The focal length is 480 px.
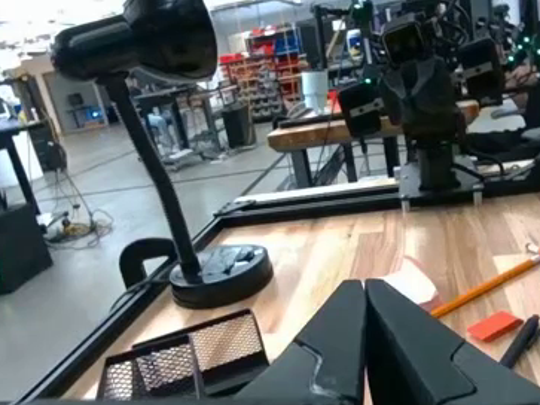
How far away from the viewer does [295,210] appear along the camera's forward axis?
802 mm

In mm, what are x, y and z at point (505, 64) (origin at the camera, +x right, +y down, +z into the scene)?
(271, -159, 532)

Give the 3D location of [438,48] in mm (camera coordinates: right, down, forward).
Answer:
(230, -210, 641)

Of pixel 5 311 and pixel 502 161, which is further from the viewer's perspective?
pixel 5 311

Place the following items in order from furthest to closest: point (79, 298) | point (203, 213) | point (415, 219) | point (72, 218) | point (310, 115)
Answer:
point (72, 218)
point (203, 213)
point (79, 298)
point (310, 115)
point (415, 219)

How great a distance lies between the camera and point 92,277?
11.011ft

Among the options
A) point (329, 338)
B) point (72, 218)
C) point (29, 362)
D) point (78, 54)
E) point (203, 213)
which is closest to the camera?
point (329, 338)

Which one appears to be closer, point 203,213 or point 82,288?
point 82,288

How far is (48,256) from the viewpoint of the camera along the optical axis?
148.46 inches

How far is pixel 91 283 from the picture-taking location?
3241 millimetres

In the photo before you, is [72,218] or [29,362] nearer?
[29,362]

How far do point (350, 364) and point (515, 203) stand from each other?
681 mm

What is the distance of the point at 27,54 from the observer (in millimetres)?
5480

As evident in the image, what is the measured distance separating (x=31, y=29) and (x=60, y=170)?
4.921ft

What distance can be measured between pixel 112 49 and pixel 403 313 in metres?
0.506

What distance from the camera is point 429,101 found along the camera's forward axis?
0.630 meters

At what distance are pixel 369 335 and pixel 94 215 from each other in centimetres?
508.7

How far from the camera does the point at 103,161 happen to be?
6.224 meters

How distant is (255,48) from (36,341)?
13.262 feet

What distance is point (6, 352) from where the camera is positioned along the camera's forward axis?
256.5 centimetres

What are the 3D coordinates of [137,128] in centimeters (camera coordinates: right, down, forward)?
(-14.7, -8.2, 56.7)

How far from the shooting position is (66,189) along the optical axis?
5487 millimetres

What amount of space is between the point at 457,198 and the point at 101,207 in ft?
16.014
